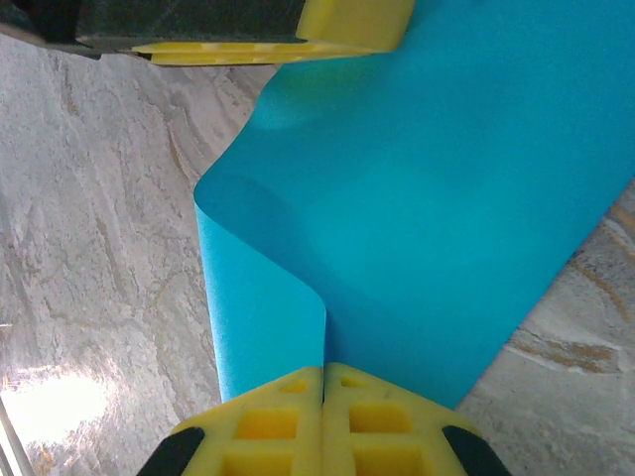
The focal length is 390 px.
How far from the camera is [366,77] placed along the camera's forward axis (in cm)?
9.7

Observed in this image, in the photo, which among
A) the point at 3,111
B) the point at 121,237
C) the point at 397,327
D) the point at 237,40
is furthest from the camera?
the point at 3,111

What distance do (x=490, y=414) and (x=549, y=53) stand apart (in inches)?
3.04

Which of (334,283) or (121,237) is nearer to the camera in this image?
(334,283)

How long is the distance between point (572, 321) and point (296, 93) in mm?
89

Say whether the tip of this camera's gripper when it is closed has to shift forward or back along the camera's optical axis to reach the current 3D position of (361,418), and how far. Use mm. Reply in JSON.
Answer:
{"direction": "back", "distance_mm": 21}

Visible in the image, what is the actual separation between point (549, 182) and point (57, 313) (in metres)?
0.218

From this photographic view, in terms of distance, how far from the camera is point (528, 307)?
80 millimetres

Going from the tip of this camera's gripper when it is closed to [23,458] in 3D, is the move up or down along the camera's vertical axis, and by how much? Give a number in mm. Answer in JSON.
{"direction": "down", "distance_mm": 80}

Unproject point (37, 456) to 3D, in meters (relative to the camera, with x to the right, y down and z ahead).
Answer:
(-0.142, 0.110, 0.194)

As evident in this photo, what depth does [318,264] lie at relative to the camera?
9.8 cm

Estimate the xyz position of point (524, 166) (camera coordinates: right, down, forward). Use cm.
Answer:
(4.1, -1.4, 7.7)

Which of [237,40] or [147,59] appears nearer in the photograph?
[237,40]

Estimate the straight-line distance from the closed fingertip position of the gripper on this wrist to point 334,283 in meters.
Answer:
0.025

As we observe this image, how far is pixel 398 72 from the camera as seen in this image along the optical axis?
0.093 m

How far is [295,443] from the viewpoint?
0.060 metres

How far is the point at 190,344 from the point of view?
0.140 meters

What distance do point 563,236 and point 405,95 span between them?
0.046m

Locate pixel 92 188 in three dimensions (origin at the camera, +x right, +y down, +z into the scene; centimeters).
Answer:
(-10.7, -2.4, 18.2)

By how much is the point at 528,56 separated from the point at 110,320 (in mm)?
176

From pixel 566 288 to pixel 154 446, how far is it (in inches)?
5.88

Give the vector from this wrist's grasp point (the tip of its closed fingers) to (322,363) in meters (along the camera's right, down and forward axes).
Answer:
(0.000, -0.005, 0.002)

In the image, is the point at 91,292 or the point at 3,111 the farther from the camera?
the point at 3,111

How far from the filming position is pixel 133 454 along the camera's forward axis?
0.503 ft

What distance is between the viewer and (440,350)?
0.085 meters

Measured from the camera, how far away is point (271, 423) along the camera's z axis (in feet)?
0.238

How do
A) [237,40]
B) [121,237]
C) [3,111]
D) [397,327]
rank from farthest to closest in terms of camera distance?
[3,111]
[121,237]
[397,327]
[237,40]
